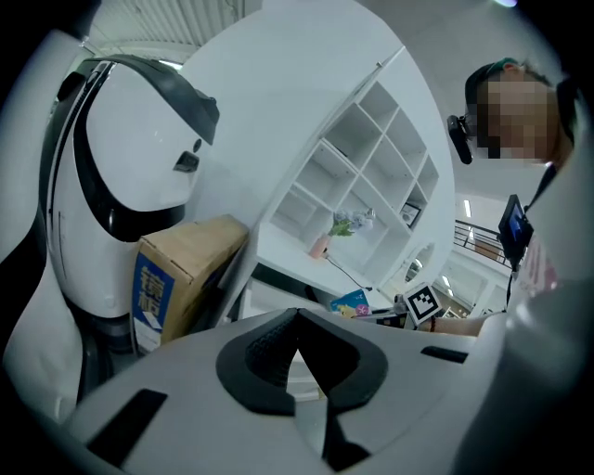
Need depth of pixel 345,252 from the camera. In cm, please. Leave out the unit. 110.3
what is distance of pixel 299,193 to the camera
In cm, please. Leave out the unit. 87.8
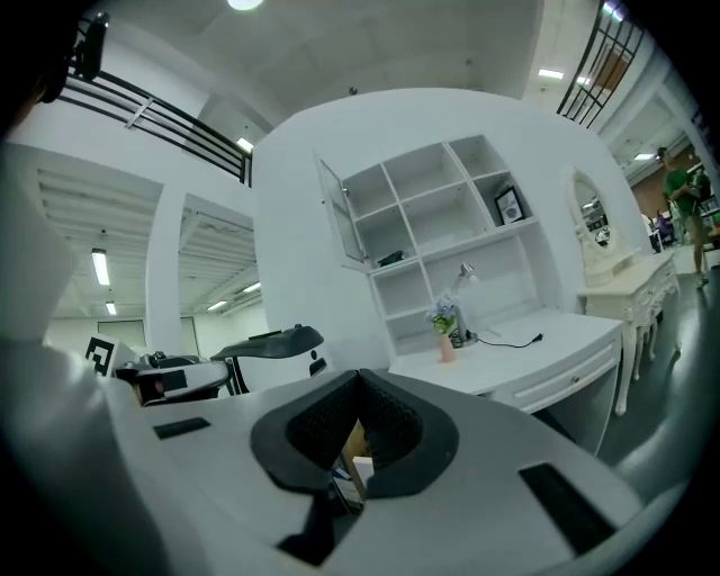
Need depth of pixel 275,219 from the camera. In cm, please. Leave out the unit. 153.0
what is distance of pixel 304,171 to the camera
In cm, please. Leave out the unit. 142.5
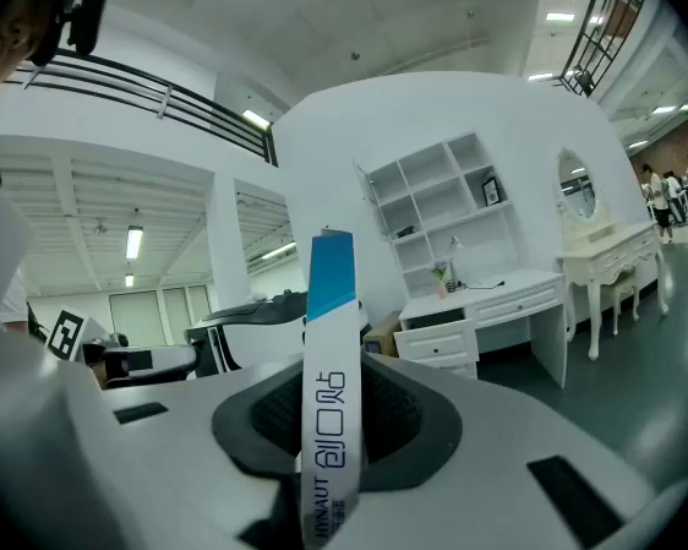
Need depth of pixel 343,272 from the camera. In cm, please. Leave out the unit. 9.2
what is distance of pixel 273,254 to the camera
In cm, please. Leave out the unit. 486.4
